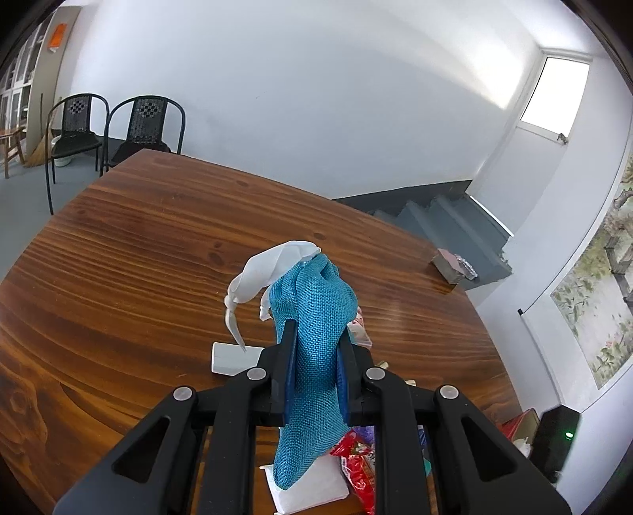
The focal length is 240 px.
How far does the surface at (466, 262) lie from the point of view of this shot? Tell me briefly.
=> Close to 1.35 m.
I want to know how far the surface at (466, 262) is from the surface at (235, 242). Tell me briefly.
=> 1.49 m
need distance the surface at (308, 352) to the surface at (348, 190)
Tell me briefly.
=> ~1.88 m
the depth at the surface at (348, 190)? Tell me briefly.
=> Roughly 1.85 m.
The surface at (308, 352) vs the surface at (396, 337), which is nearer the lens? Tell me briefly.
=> The surface at (308, 352) sits closer.
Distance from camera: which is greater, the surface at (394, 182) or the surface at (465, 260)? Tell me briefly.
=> It's the surface at (394, 182).
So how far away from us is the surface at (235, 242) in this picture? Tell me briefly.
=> The camera is 0.37 m from the surface at (235, 242).
